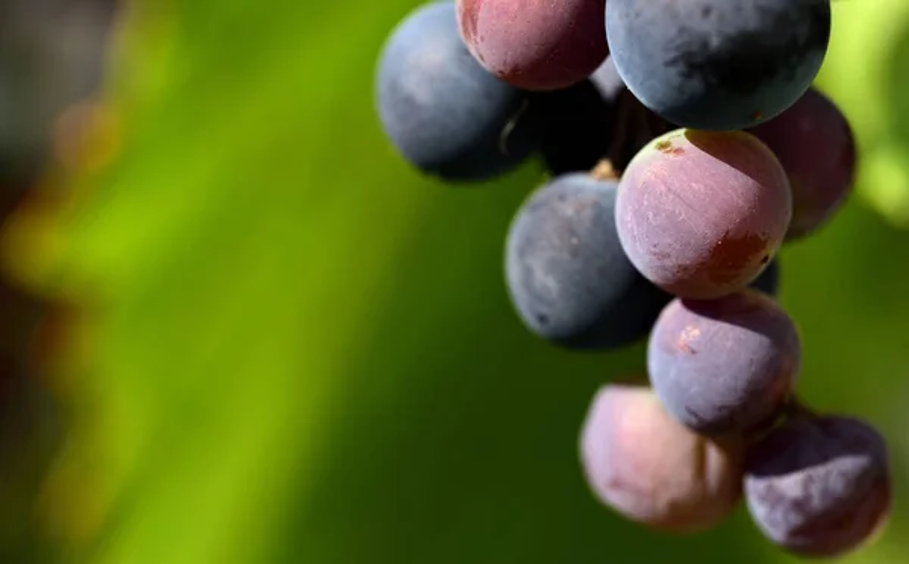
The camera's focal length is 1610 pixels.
As the crow flies, the blue-purple grape @ (656, 464) to the dark purple grape @ (703, 211) is 3.1 centimeters.
The dark purple grape @ (703, 211) sits 12.3 centimeters from the camera.
Of the blue-purple grape @ (656, 464) and point (521, 5), the one sitting further away is the blue-purple grape @ (656, 464).
For point (671, 432) versus point (550, 20), closer to the camera is point (550, 20).
